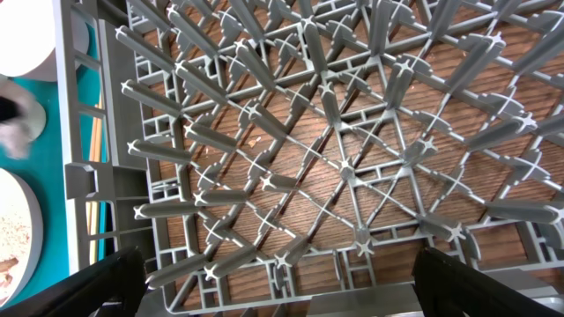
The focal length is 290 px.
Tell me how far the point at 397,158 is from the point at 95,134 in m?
0.342

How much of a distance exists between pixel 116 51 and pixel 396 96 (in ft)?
0.948

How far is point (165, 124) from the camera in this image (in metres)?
0.323

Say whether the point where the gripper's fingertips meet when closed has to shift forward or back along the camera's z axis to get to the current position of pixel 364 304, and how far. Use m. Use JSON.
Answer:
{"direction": "forward", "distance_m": 0.120}

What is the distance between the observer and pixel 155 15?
11.92 inches

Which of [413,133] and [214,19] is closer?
[413,133]

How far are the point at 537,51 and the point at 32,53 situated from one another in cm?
49.8

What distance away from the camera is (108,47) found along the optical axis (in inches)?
11.69

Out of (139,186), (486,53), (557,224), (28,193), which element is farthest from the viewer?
(28,193)

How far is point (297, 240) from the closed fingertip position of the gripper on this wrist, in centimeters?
15.0

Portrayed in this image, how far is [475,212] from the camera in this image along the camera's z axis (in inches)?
9.39

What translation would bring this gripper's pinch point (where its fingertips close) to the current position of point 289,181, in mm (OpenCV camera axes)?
(9, -14, 149)

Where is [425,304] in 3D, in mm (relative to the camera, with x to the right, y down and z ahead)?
(46, 46, 89)

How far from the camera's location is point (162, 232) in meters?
0.304

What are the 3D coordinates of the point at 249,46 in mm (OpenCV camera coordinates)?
(-23, -85, 219)

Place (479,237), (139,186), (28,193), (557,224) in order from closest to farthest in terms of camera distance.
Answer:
(557,224), (479,237), (139,186), (28,193)

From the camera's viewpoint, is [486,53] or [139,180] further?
[139,180]

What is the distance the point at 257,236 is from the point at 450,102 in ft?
0.724

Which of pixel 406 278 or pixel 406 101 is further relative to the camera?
pixel 406 101

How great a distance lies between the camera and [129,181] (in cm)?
29.0

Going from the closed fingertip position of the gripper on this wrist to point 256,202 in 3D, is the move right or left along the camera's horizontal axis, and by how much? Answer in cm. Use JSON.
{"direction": "left", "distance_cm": 2.3}

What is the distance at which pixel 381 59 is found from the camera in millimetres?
268

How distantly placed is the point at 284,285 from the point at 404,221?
0.399ft

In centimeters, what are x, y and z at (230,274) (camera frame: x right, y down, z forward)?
(-5.0, 11.9, 28.9)

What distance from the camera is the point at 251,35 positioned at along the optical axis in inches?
11.14

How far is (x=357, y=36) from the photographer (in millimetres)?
282

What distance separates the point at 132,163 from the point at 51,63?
0.171 m
